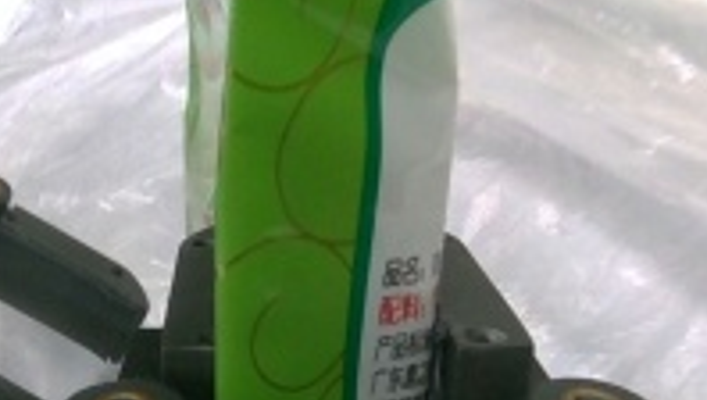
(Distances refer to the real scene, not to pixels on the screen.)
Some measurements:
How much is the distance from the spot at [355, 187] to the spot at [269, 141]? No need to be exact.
About 9 millimetres, straight-line.
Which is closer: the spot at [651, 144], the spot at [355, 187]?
The spot at [355, 187] sits closer.
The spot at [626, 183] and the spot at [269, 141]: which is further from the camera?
The spot at [626, 183].
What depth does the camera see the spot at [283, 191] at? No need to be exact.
The depth is 69 millimetres.
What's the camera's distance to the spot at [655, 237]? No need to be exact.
Close to 195 millimetres.
